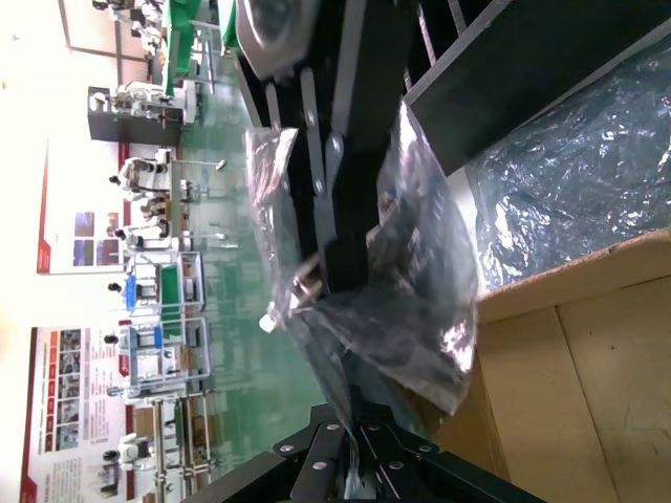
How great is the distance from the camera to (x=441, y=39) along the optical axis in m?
0.45

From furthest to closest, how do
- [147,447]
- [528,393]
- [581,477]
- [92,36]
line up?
[92,36]
[147,447]
[528,393]
[581,477]

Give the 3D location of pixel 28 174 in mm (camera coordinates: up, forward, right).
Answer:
(1200, 6504, -4858)

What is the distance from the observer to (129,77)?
6.81m

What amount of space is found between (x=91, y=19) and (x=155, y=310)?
4.61 m

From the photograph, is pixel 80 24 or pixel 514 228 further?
pixel 80 24

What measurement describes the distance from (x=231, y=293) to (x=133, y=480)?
367.7 centimetres

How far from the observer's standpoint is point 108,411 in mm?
6212

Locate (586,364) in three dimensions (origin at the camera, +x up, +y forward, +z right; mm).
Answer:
(-108, 385, 240)

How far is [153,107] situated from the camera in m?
6.31

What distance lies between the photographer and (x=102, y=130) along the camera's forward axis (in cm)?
665.4

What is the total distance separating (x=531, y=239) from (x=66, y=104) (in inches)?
321.26

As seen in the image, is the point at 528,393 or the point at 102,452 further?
the point at 102,452

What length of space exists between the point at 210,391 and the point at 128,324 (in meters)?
1.77

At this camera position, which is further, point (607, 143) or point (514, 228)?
point (514, 228)

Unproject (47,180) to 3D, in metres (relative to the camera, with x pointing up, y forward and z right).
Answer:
(1.108, 6.556, -4.590)

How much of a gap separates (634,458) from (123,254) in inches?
287.63

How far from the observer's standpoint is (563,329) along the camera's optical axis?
0.41 meters

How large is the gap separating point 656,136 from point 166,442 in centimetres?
643.2

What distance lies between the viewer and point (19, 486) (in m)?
5.78

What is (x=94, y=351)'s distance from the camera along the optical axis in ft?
20.73

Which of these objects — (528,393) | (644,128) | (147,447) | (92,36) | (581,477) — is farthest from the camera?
(92,36)

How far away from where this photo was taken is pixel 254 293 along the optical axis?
4.08 m
